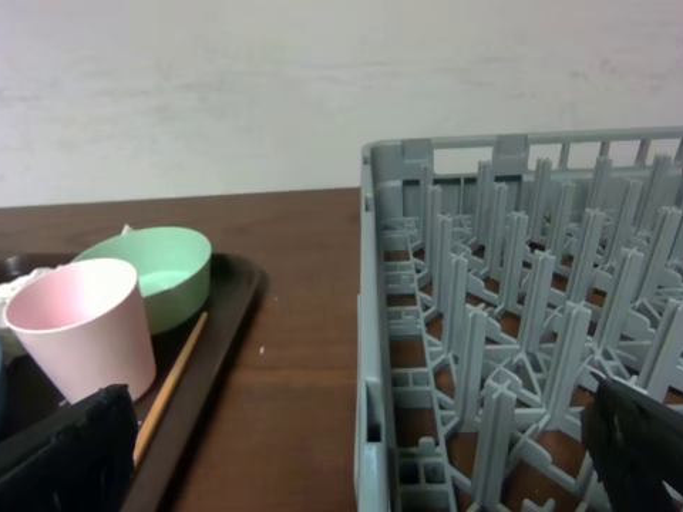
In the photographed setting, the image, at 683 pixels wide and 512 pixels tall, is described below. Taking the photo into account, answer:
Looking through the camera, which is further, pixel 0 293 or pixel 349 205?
pixel 349 205

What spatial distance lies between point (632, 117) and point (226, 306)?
541 millimetres

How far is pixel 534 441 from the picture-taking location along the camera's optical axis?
260mm

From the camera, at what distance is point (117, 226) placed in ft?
1.862

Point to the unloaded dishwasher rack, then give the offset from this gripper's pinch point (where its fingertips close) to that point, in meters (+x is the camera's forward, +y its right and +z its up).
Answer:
[571, 285], offset (0.252, 0.173, 0.012)

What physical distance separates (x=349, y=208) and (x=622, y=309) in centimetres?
33.4

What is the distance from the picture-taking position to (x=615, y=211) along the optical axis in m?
0.426

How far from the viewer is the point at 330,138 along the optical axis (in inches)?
23.26

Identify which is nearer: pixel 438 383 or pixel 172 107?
pixel 438 383

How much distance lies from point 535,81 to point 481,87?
66 millimetres

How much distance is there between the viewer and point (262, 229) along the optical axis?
530 mm

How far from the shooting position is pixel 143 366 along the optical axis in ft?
1.014

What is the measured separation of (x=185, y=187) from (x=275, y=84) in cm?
18.7

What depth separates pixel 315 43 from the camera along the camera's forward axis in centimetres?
53.5

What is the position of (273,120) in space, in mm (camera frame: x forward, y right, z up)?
(580, -84, 170)

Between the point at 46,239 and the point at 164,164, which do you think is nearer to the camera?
the point at 46,239

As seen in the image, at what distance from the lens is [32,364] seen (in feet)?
1.171

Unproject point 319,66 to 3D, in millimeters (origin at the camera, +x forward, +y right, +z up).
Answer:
(547, -26, 226)
